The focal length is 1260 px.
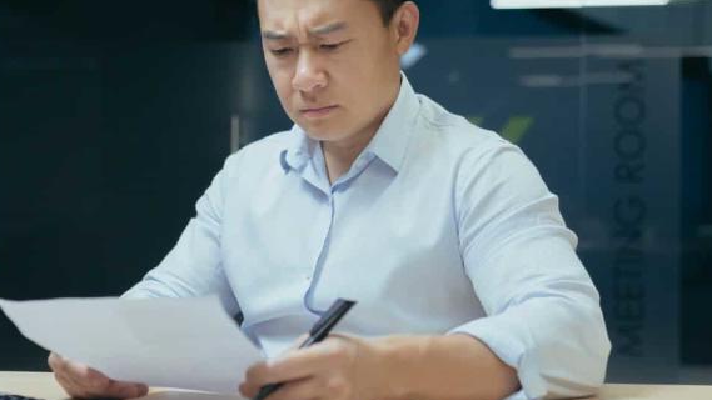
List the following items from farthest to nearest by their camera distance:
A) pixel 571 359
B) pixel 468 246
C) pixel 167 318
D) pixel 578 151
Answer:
pixel 578 151
pixel 468 246
pixel 571 359
pixel 167 318

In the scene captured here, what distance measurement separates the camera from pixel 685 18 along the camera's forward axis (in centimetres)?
454

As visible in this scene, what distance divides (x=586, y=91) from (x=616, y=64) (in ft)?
0.47

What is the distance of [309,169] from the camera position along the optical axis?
2.06 meters

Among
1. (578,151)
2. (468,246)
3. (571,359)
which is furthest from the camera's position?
(578,151)

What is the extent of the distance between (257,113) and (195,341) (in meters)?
3.38

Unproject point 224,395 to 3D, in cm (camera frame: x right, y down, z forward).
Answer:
(-17, 25, 159)

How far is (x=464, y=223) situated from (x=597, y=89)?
2746 millimetres

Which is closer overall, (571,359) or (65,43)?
(571,359)

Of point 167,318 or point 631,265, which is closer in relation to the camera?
point 167,318

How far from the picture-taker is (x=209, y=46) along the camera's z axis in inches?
183

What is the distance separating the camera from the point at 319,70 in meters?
1.91

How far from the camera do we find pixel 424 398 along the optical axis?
56.6 inches

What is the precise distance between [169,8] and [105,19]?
25cm

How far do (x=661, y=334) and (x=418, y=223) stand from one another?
2.91 meters

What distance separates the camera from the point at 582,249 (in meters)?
4.57

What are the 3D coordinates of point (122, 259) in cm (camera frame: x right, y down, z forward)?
(-89, 23, 475)

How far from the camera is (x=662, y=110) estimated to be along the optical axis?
4.54 metres

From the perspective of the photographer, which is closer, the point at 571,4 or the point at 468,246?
the point at 468,246

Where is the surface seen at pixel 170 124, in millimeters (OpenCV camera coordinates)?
(-694, -284, 4678)

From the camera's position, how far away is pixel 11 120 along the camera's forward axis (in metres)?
4.73

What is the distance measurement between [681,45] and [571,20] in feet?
1.29

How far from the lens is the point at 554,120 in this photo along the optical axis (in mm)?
4536
